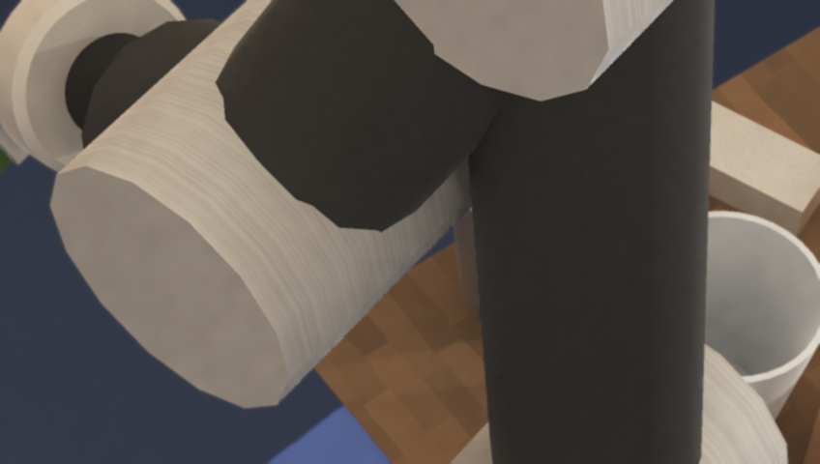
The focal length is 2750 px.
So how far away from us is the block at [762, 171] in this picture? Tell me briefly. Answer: Somewhere near 129.2 centimeters.
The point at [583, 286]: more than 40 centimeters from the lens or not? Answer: Yes
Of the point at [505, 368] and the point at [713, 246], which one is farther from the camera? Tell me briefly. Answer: The point at [713, 246] is deeper.
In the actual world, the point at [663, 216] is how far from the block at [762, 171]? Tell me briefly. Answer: I'd say 41.2 centimeters.
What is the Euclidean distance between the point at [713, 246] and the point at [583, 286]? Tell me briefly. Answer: Around 30.4 centimeters, point to point.
